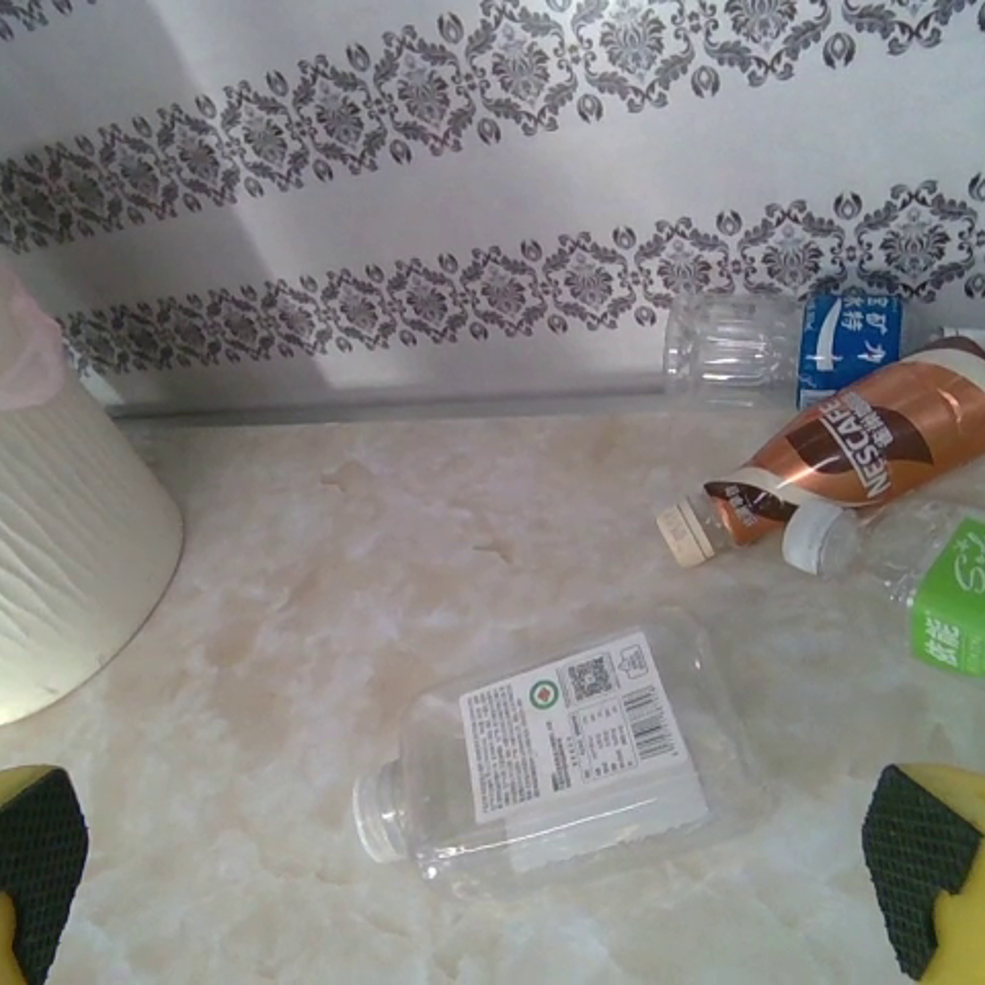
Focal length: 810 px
<question>Which direction, as seen by the camera, would carry the brown bottle @ (x=852, y=462) toward the white-label bottle @ (x=555, y=760) rather than away from it: right or left?</question>
<answer>left</answer>
<question>To stack the white-label bottle @ (x=555, y=760) on top of the blue-label bottle @ (x=782, y=337), which way across the picture must the white-label bottle @ (x=555, y=760) be moved, left or right?</question>
<answer>right</answer>
<question>Scanning the image from right to left, would you reach the blue-label bottle @ (x=782, y=337) after or before the gripper?</question>
<answer>before</answer>
